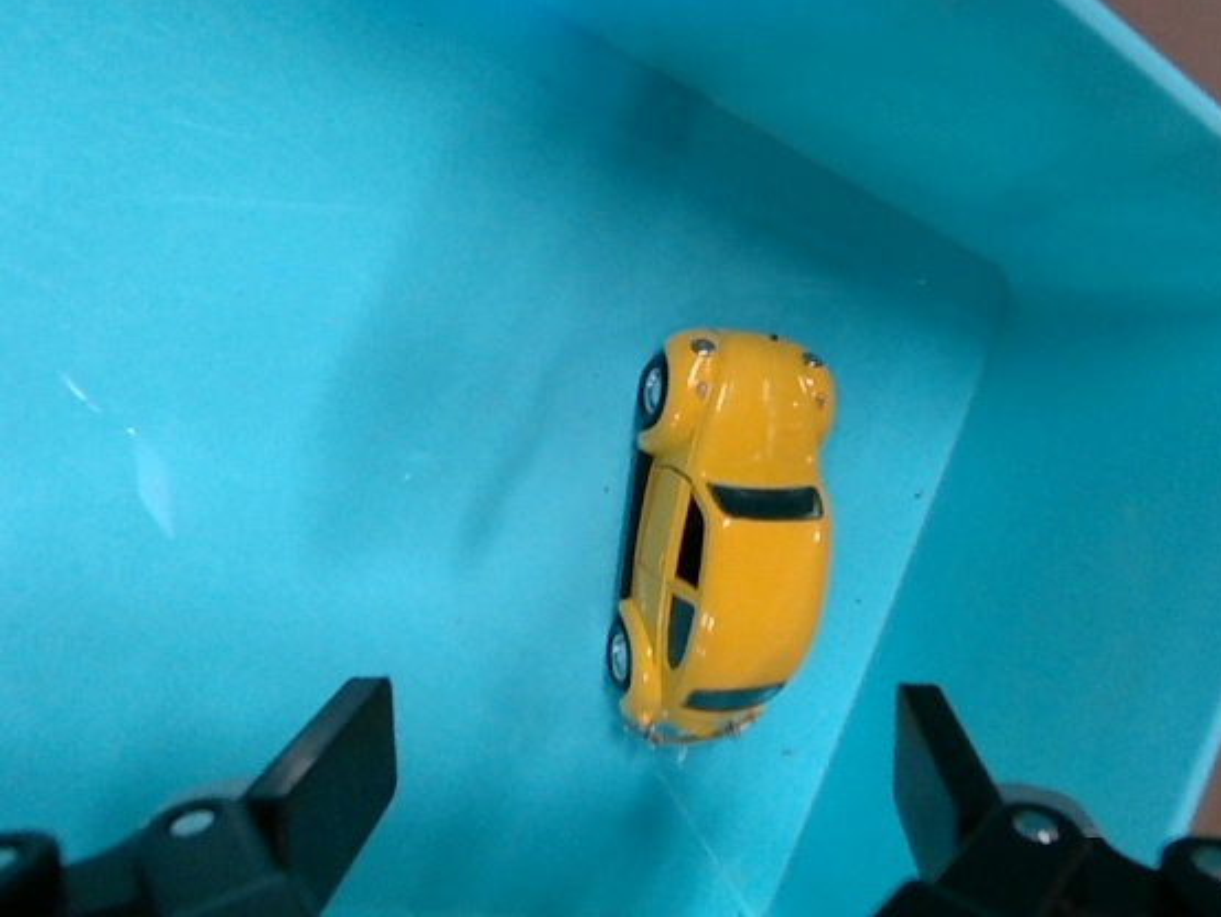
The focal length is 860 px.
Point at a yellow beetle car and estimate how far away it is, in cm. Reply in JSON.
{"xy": [728, 530], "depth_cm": 19.6}
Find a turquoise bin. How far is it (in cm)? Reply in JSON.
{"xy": [380, 162], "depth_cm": 18.6}
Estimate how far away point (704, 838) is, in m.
0.25
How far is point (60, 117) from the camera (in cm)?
16.1
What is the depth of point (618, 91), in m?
0.21
